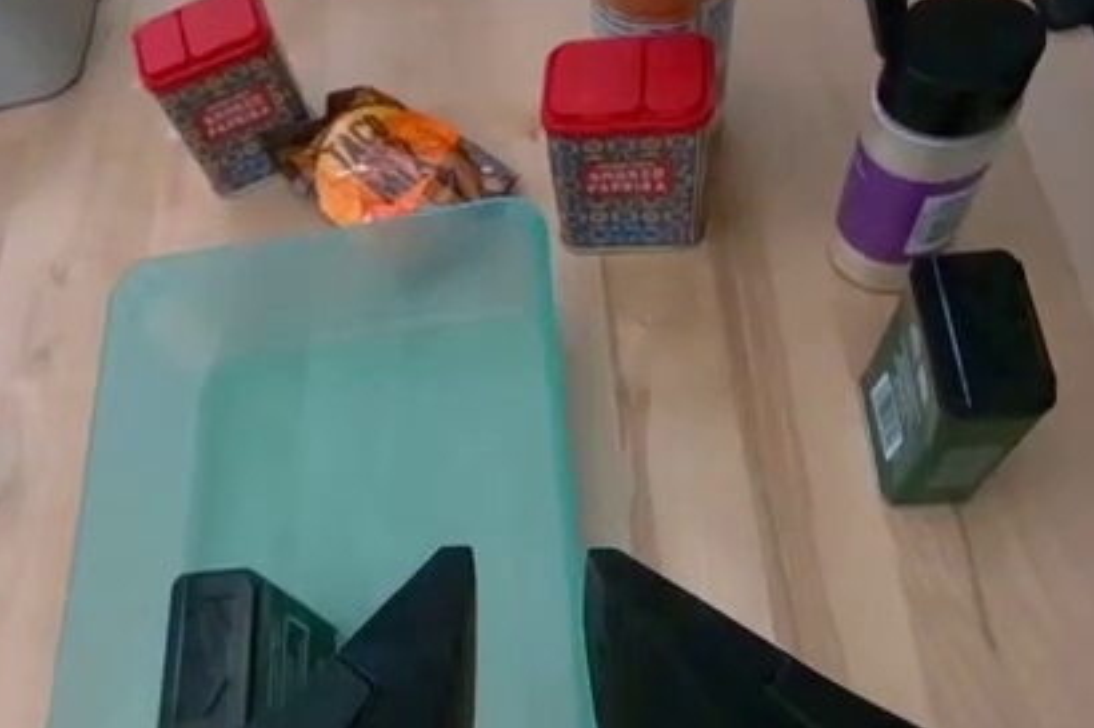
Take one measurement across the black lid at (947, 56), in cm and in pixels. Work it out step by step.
Physical size ~ 4.2 cm
Endpoints: (897, 31), (1019, 92)
Size in the image = sqrt((1019 - 897)**2 + (92 - 31)**2) = 136 px
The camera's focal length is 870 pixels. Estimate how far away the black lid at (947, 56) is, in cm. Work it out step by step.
Depth = focal length * physical size / size in the image = 870 * 4.2 / 136 = 26.9 cm
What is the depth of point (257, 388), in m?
0.409
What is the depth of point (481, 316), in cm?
39.8
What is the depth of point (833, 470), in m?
0.335
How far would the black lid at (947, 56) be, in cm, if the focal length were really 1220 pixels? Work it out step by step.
Depth = focal length * physical size / size in the image = 1220 * 4.2 / 136 = 37.7 cm
